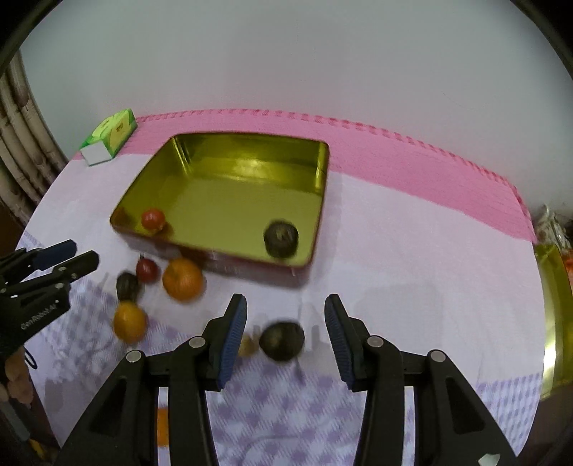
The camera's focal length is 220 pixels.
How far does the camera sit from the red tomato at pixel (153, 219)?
About 0.228 metres.
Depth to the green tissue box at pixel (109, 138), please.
About 0.319 metres.
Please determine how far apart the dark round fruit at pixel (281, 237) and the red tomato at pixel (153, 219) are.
About 0.155 metres.
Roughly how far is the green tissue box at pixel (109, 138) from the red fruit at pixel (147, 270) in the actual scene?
About 0.360 metres.
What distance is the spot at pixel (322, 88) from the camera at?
About 0.315 metres.
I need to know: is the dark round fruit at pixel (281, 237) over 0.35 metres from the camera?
No.
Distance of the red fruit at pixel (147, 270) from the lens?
About 0.200 metres.
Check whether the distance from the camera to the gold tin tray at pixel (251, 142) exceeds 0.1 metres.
Yes.
